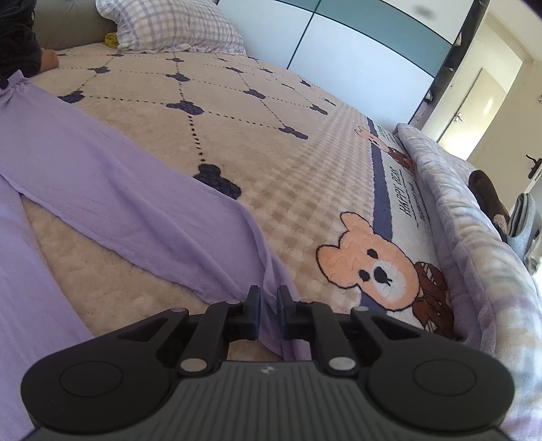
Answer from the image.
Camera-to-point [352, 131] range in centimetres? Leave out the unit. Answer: 66.2
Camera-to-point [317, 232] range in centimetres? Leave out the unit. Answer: 25.4
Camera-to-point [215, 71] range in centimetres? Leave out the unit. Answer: 64.3
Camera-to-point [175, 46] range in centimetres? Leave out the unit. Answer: 70.5
